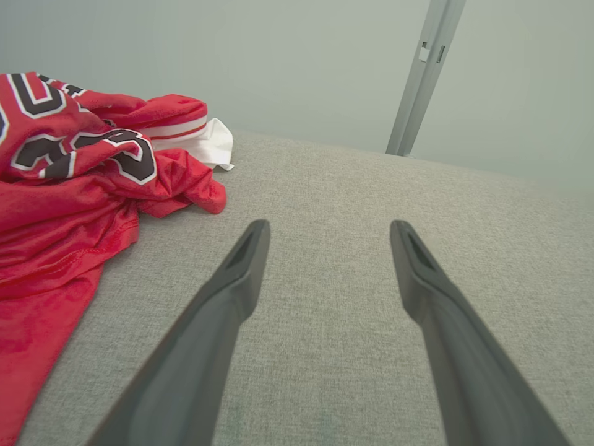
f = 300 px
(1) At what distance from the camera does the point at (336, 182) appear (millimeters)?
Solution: 325
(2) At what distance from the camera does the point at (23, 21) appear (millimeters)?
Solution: 551
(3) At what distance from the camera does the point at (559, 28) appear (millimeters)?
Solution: 464
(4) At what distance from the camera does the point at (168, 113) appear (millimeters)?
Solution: 266
